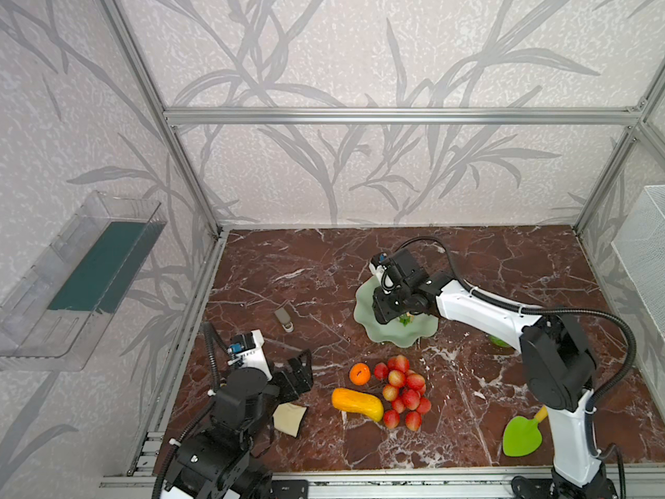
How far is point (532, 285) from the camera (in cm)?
109.8
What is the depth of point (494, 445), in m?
0.825
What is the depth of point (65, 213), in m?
0.694
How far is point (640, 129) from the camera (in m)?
0.974
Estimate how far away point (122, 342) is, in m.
0.849
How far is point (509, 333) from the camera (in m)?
0.572
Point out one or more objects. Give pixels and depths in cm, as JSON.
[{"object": "small grey block", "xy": [284, 318], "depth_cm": 98.6}, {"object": "green toy spatula yellow handle", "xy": [522, 436], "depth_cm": 83.6}]
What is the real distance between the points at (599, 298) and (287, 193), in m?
0.955
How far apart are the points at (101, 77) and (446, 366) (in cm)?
97.6
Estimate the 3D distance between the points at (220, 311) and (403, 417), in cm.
56.6
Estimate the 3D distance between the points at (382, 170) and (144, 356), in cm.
78.2
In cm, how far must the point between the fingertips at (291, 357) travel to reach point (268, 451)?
18.4
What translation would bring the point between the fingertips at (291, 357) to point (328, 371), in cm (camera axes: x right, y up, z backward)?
5.1, -7.5, -16.8
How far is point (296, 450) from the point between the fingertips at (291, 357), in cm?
21.8
